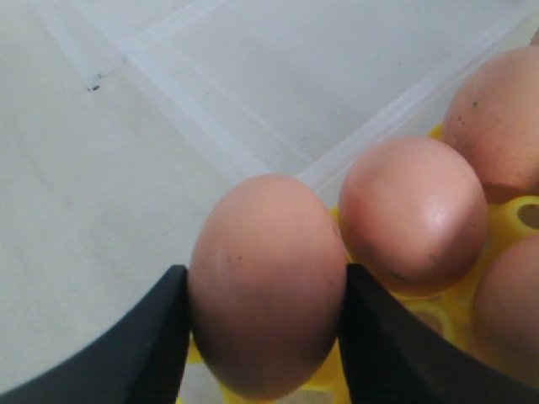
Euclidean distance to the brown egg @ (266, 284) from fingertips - 3.3 centimeters
